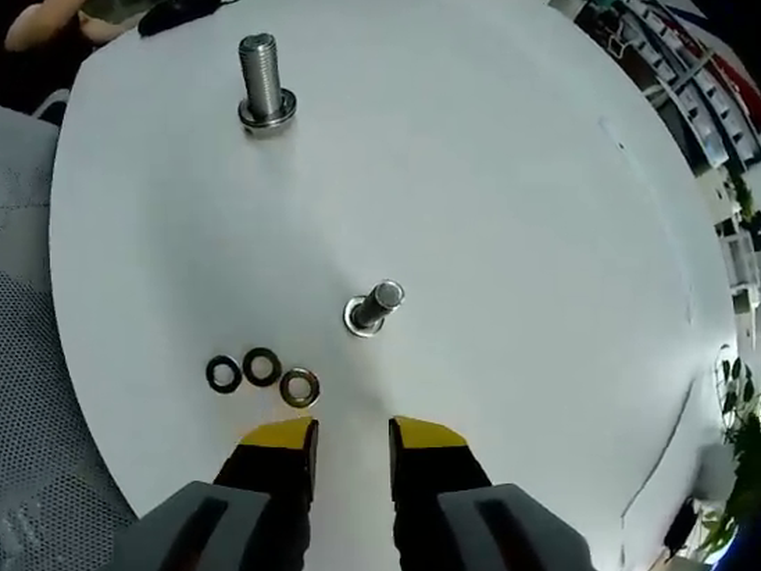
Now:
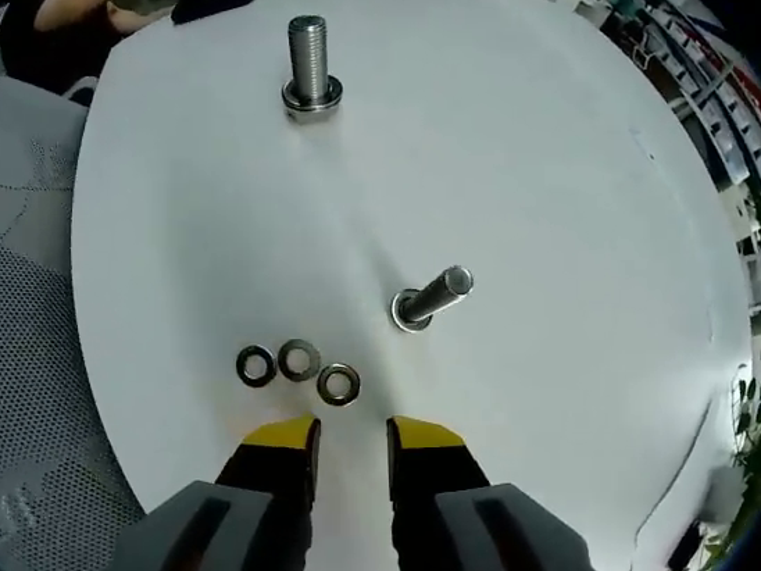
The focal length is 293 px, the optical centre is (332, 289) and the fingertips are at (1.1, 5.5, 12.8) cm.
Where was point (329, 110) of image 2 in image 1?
[284, 124]
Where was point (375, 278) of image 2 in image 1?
[331, 287]
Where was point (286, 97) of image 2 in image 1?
[242, 114]
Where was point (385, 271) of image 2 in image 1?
[340, 280]
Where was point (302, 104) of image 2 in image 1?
[257, 121]
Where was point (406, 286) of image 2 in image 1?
[358, 293]
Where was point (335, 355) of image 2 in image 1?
[295, 361]
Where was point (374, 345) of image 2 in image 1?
[331, 349]
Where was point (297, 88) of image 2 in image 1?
[252, 104]
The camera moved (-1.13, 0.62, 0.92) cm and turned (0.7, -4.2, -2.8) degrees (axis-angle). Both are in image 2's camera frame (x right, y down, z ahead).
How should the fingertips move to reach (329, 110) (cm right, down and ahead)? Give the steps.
Same point in image 1: (284, 124)
Lens distortion: too large to triangulate
Depth by eye ~ 14.9 cm
Right of the camera ~ -0.2 cm
Down from the camera ~ -10.5 cm
Offset = (right, down, depth) - fingertips = (-0.2, -10.5, 14.9) - (1.1, 5.5, 12.8) = (-1.3, -16.0, 2.1) cm
Between the fingers? no
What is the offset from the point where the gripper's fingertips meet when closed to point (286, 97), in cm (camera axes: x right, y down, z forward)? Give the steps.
Same point in image 1: (242, 114)
Lens distortion: too large to triangulate
Depth by eye ~ 14.5 cm
Right of the camera ~ -2.7 cm
Down from the camera ~ -11.3 cm
Offset = (right, down, depth) - fingertips = (-2.7, -11.3, 14.5) - (1.1, 5.5, 12.8) = (-3.8, -16.8, 1.7) cm
Between the fingers? no
